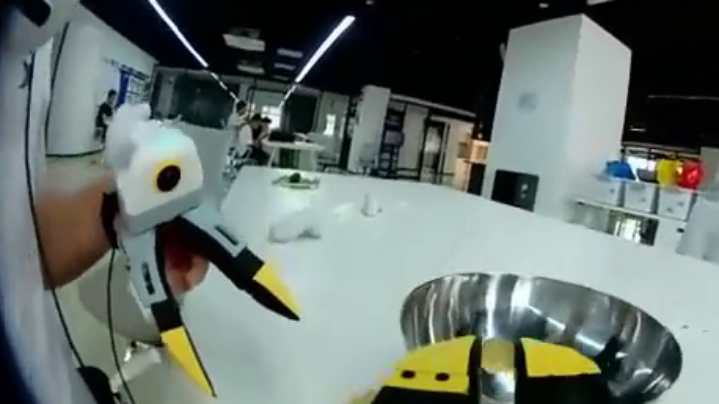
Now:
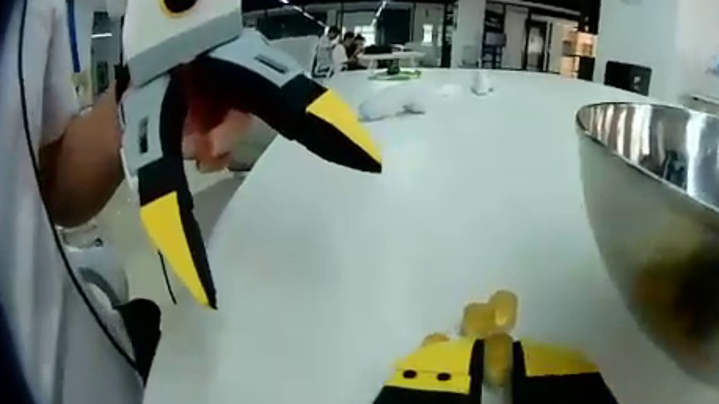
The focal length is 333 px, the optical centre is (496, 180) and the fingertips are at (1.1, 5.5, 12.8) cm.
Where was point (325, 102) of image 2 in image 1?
[264, 273]
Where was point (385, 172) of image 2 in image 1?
[302, 318]
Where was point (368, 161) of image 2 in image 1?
[292, 314]
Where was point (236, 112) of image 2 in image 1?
[199, 258]
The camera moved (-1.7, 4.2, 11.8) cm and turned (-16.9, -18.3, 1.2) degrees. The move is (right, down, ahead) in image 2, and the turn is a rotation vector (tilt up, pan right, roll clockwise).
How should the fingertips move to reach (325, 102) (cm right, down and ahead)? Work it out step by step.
In image 1: (264, 273)
Lens distortion: too large to triangulate
Depth ≈ 14.1 cm
Right of the camera ≈ -8.2 cm
Down from the camera ≈ -3.7 cm
From the fingertips = (right, down, depth) − fingertips = (-8.2, -3.7, 14.1) − (1.1, 5.5, 12.8) = (-9.3, -9.2, 1.3) cm
Between the fingers? no
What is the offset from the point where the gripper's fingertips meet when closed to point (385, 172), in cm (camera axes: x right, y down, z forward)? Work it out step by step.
In image 1: (302, 318)
Lens distortion: too large to triangulate
Depth ≈ 28.9 cm
Right of the camera ≈ -10.1 cm
Down from the camera ≈ -0.7 cm
From the fingertips = (right, down, depth) − fingertips = (-10.1, -0.7, 28.9) − (1.1, 5.5, 12.8) = (-11.2, -6.2, 16.1) cm
Between the fingers? no
